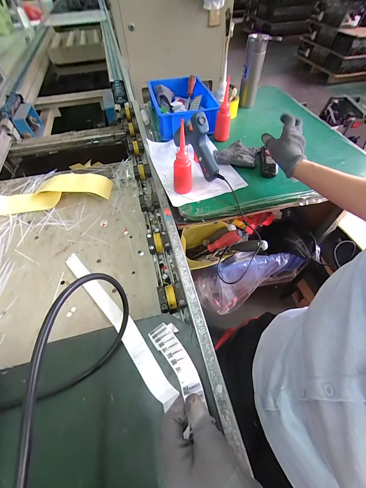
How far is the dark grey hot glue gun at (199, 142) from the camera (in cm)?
55.4
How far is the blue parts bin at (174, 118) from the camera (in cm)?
74.2
